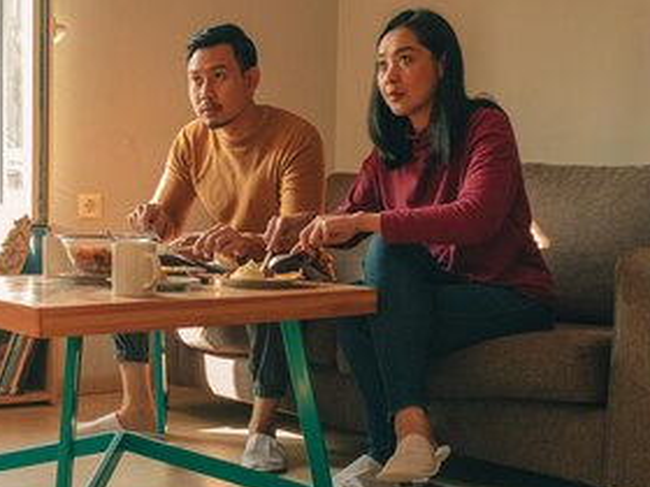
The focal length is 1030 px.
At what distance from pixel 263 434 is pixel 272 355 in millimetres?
186

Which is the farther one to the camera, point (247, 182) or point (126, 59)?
point (126, 59)

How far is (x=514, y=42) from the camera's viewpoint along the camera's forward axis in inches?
130

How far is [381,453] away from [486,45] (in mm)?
1627

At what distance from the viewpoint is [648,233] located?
246cm

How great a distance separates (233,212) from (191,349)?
484mm

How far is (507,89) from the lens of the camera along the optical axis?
131 inches

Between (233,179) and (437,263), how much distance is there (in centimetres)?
65

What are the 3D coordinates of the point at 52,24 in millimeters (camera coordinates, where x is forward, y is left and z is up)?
(3113, 835, 674)

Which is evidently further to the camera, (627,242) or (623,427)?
(627,242)

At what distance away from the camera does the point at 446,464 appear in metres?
2.53

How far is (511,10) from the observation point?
3.31m

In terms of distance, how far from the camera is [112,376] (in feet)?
11.0

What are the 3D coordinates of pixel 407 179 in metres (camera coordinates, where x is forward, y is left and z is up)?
(2.31, -0.18, 0.14)

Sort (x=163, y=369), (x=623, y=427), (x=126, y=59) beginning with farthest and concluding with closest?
(x=126, y=59) > (x=163, y=369) > (x=623, y=427)

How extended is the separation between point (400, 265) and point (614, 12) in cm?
136

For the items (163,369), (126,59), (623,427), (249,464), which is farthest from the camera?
(126,59)

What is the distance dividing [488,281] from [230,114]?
0.78 m

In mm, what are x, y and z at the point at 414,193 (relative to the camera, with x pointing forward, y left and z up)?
(2291, -190, 107)

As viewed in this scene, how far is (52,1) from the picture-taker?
3.18 m

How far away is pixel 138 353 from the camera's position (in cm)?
256

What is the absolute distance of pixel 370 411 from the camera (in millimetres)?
2220
